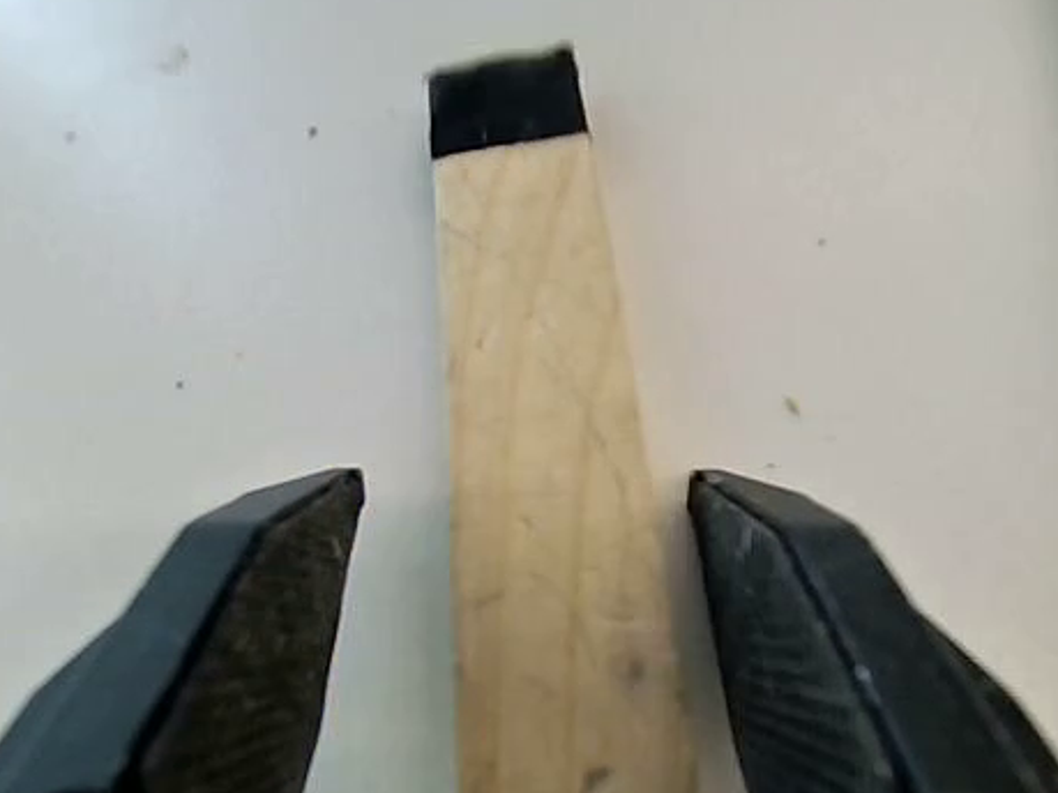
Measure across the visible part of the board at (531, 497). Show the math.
Real size ≈ 2.7 cm
Edges: (453, 505), (650, 485)
Apparent size = √((650 − 453)² + (505 − 485)²) = 198 px
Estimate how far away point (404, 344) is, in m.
0.122
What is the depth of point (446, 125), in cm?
12.3
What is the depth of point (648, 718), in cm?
8.3
